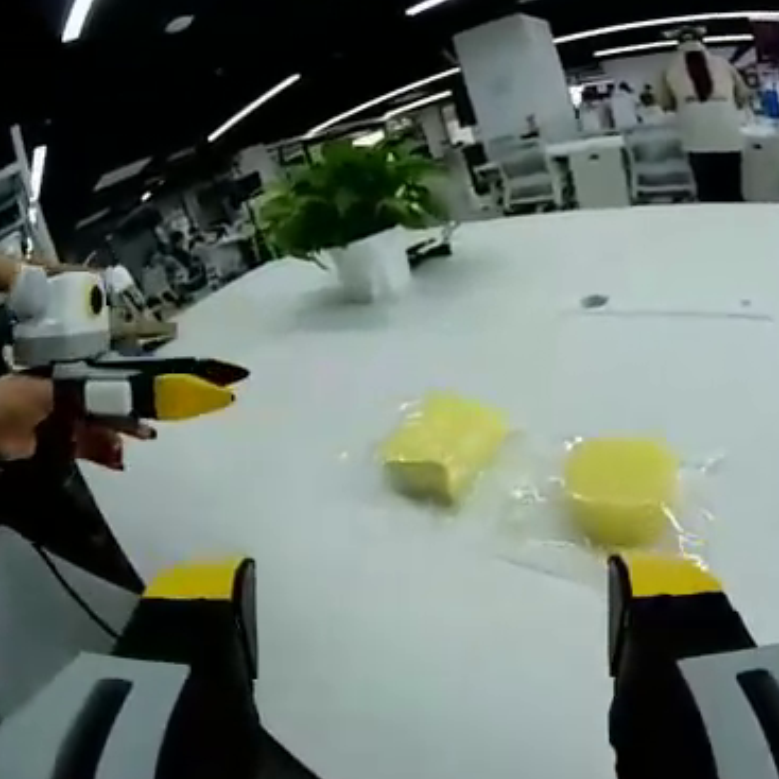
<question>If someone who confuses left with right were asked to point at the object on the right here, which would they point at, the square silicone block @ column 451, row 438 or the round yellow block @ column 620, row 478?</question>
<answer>the square silicone block</answer>
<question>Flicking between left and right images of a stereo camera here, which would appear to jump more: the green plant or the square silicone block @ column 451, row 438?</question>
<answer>the square silicone block</answer>
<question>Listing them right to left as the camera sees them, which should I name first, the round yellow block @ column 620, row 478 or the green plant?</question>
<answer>the round yellow block</answer>
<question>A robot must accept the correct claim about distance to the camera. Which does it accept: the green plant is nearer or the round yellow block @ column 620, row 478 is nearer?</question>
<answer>the round yellow block is nearer</answer>
